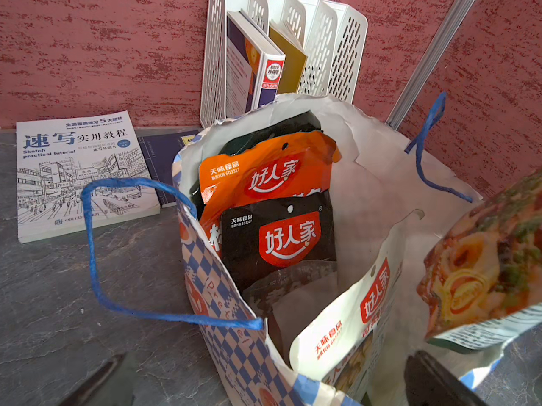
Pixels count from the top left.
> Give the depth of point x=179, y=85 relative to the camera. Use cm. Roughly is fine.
~63 cm.
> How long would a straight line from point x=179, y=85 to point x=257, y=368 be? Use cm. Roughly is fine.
~59 cm.
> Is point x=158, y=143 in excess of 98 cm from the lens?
No.
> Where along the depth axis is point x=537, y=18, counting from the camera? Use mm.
~644 mm.
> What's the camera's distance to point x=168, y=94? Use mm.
~631 mm.
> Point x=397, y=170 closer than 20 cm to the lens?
No.
